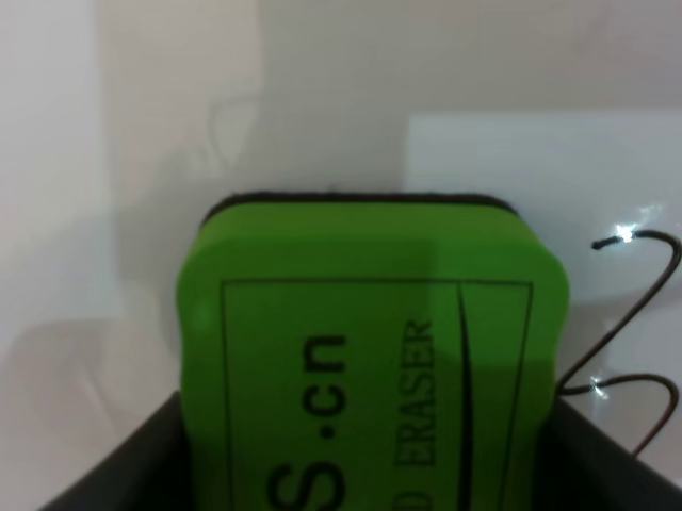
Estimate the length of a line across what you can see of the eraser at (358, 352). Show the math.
Physical size ≈ 5.4 cm
Endpoints: (182, 352), (556, 352)
Size in the image = 556 - 182 = 374 px
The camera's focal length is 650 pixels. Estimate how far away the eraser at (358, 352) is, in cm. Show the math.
Distance from the camera = focal length × physical size / size in the image = 650 × 5.4 / 374 = 9.4 cm
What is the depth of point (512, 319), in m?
0.09
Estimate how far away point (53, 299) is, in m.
0.12
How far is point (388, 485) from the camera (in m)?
0.10
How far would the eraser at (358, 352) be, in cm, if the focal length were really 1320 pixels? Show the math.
Distance from the camera = focal length × physical size / size in the image = 1320 × 5.4 / 374 = 19.1 cm
